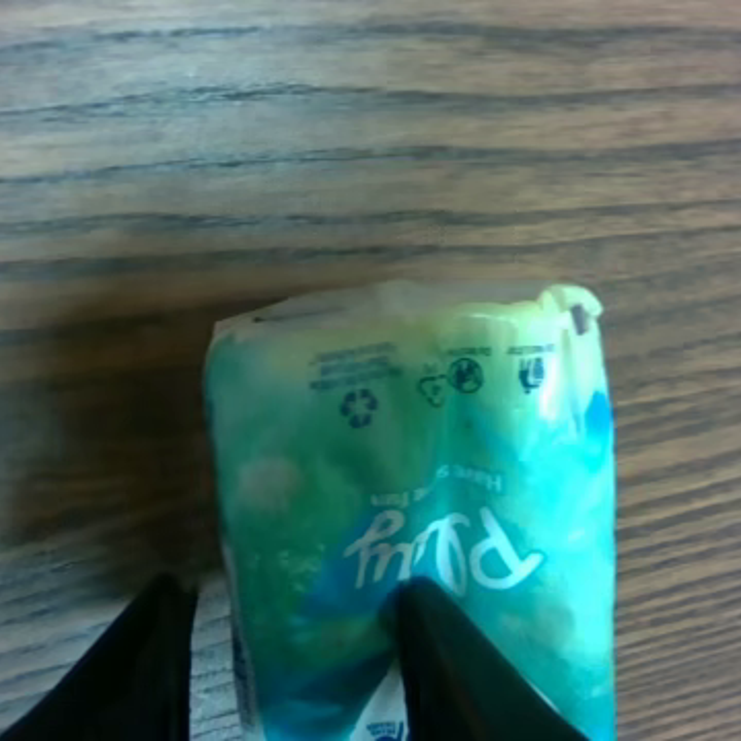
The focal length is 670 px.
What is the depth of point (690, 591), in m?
0.120
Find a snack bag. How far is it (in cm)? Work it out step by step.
Pixel: (410, 394)
Endpoints: (221, 511), (614, 511)
Size in pixels = 614 - 221 = 393 px
True size: about 5.0 cm
Depth = focal length * true size / size in pixels = 670 * 5.0 / 393 = 8.5 cm
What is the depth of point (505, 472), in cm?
8.2
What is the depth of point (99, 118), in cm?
9.3
